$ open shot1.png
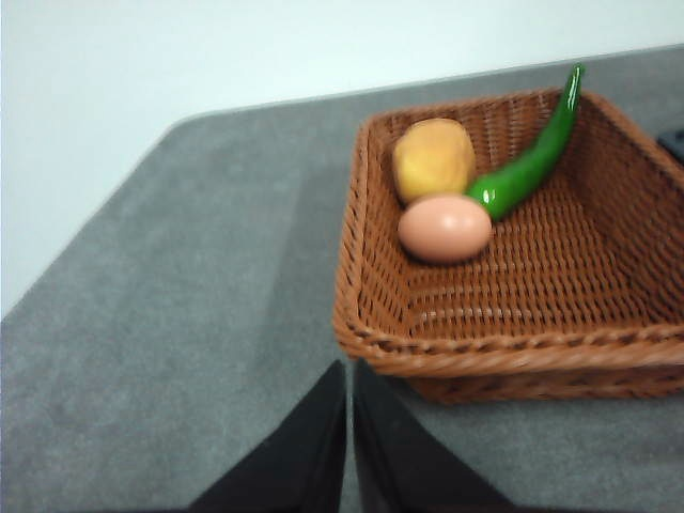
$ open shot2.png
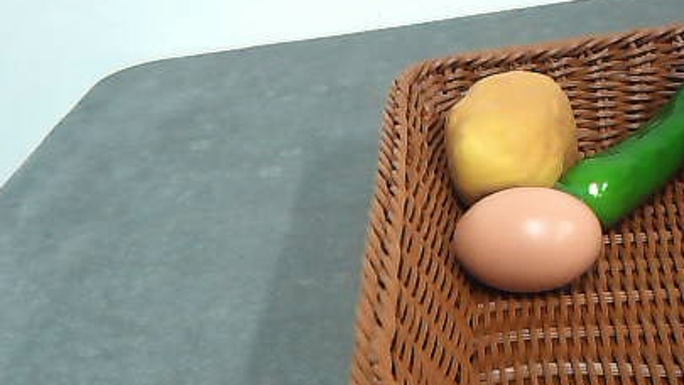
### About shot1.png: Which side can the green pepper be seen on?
Right.

